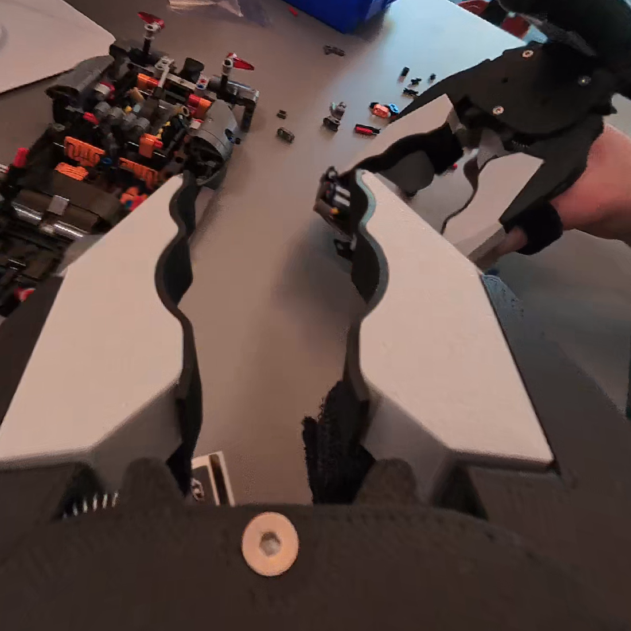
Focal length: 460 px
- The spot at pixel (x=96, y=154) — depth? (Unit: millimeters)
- 246 millimeters
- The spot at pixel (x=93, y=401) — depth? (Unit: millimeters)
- 69 millimeters
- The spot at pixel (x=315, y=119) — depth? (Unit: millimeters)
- 392 millimeters
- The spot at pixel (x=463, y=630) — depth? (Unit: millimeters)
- 52 millimeters
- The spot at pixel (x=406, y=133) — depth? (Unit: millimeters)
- 287 millimeters
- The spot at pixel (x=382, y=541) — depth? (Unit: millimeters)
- 56 millimeters
